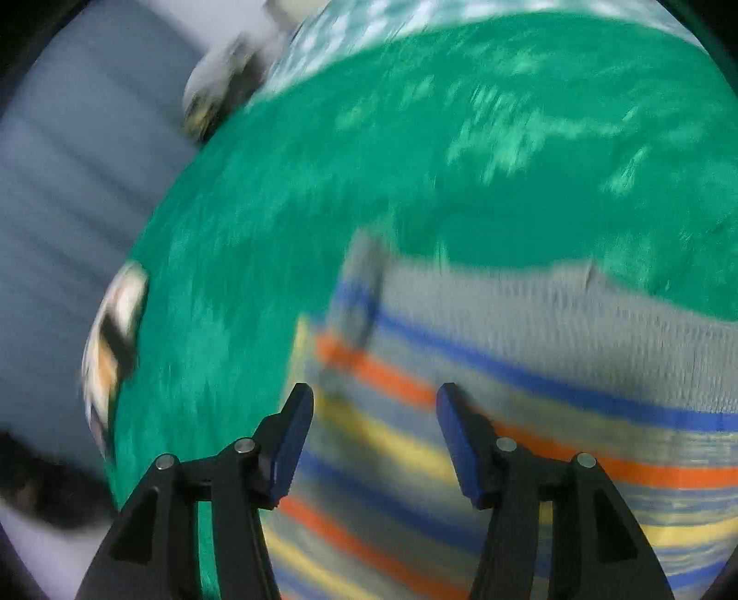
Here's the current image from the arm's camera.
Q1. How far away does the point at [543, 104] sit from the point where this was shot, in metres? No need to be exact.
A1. 0.14 metres, roughly.

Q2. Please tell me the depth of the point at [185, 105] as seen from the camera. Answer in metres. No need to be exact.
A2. Roughly 1.18 metres.

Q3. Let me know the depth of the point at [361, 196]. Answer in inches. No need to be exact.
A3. 7 inches from the camera.

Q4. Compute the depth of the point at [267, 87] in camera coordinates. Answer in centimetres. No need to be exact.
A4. Looks like 85 centimetres.

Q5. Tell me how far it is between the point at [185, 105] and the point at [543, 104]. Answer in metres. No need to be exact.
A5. Around 2.10 metres, point to point.

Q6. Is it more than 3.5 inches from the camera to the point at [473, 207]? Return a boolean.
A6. true

